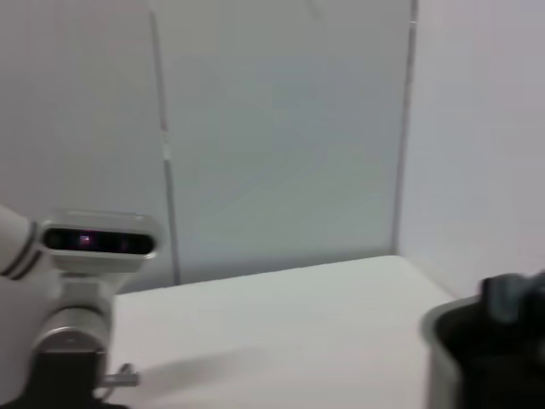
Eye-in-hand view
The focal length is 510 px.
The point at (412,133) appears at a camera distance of 851 mm.
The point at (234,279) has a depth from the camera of 844 mm.
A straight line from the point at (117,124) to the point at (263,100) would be 214 mm long.
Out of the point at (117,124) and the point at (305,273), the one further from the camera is the point at (305,273).
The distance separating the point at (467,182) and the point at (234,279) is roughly 389 mm.
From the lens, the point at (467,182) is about 748 mm away.
